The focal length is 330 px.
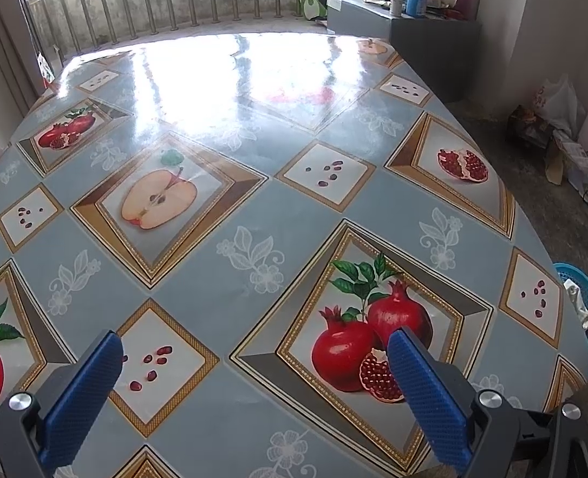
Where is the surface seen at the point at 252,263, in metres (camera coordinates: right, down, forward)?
(-0.029, 0.017, 0.228)

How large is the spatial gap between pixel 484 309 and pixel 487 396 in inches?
6.37

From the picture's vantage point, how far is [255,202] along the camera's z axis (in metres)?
0.261

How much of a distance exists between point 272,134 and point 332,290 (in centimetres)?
17.5

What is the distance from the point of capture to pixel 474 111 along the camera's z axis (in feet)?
4.100

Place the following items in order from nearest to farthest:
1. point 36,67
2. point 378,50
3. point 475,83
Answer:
point 378,50
point 36,67
point 475,83

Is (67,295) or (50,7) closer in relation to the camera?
(67,295)

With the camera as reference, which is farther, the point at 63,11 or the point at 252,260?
the point at 63,11

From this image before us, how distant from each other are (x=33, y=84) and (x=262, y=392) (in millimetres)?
1461

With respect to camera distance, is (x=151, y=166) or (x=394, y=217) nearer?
(x=394, y=217)

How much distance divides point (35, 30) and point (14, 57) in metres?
0.564

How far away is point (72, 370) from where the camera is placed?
0.241 ft

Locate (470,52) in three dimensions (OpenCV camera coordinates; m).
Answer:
(0.768, -0.776, 1.096)

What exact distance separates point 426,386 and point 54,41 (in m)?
2.754

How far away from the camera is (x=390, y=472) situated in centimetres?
14.6

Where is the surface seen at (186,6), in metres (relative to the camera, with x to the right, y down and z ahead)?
(-0.685, -1.596, 1.779)

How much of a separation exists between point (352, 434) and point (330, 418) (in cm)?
1.6

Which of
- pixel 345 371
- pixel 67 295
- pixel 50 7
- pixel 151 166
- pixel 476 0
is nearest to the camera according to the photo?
pixel 345 371

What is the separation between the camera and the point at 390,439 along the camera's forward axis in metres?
0.158

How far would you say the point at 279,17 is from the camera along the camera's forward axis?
1.939 metres

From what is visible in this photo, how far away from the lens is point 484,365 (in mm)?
182

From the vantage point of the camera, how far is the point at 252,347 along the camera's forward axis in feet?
0.628

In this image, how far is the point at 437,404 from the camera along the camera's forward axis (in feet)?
0.252
